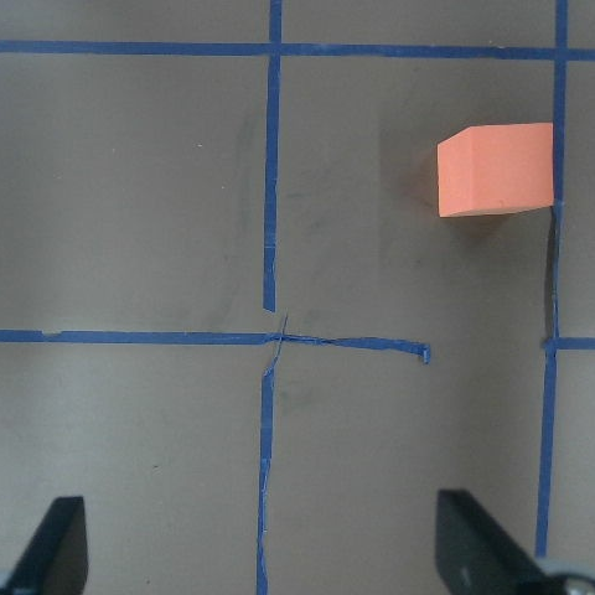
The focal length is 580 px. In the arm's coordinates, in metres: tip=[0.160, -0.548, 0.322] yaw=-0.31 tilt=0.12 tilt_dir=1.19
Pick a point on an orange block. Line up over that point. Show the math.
Orange block: at (493, 167)
Where the gripper would land: (230, 374)
Gap right in the picture ≈ 0.195 m
Gap up in the picture ≈ 0.155 m
Picture right, in the arm's axes = (cos(yaw), sin(yaw)) = (cos(-0.31), sin(-0.31)) = (0.952, -0.305)
Picture up, in the arm's axes = (-sin(yaw), cos(yaw)) = (0.305, 0.952)
Move = gap right * picture right + gap up * picture up = 0.195 * (0.952, -0.305) + 0.155 * (0.305, 0.952) = (0.233, 0.088) m
Target = tip + move = (0.160, -0.548) + (0.233, 0.088) = (0.393, -0.460) m
Length of the move = sqrt(0.233^2 + 0.088^2) = 0.249 m
Already lined up (within 0.02 m)? 0.249 >= 0.02, so no
